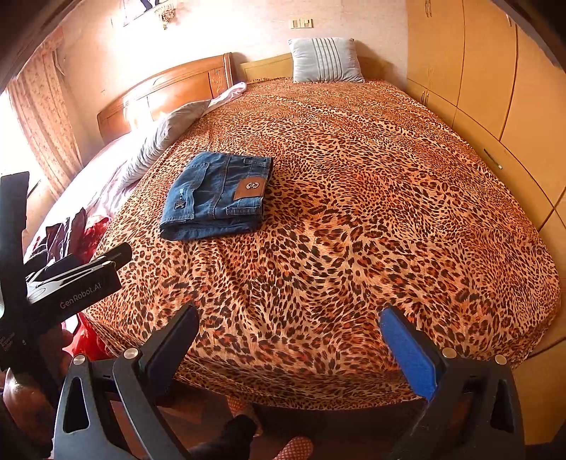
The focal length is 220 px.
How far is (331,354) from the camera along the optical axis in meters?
0.255

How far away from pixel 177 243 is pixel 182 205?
7.8 centimetres

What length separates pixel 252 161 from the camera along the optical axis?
47.3cm

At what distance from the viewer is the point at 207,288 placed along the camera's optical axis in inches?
13.15

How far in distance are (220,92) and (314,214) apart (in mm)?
1855

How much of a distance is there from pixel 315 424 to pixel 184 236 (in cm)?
84.6

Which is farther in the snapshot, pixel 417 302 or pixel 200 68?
pixel 200 68

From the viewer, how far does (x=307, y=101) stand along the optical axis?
2.953 feet

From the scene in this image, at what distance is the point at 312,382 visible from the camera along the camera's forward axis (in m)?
0.281

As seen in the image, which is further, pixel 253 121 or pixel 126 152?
pixel 126 152

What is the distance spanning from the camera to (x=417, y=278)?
300 mm

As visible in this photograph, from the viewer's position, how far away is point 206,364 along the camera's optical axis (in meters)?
0.287

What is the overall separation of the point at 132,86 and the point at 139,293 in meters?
2.489

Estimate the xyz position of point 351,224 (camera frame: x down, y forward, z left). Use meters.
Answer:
(-0.033, 0.381, -0.117)

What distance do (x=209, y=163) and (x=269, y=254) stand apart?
0.264 m

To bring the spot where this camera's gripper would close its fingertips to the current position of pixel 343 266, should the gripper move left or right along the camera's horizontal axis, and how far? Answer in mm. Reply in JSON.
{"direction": "right", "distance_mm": 86}

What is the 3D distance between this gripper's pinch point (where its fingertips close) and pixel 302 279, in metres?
0.198

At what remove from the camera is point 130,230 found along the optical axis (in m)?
0.457

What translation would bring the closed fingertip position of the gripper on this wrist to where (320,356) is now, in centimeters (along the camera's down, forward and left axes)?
(11.3, 12.6, -4.3)

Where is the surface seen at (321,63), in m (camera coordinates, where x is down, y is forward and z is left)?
(-1.315, 1.178, -0.250)

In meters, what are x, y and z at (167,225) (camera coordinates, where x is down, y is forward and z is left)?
(-0.034, 0.377, 0.233)

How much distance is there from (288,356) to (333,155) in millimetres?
481

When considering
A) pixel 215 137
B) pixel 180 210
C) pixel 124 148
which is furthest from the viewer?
pixel 124 148

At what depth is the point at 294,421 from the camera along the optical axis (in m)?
0.660

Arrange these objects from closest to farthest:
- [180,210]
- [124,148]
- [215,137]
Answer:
[180,210] < [215,137] < [124,148]

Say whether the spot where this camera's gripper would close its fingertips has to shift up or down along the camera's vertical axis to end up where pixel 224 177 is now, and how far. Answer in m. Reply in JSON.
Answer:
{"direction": "up", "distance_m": 0.176}
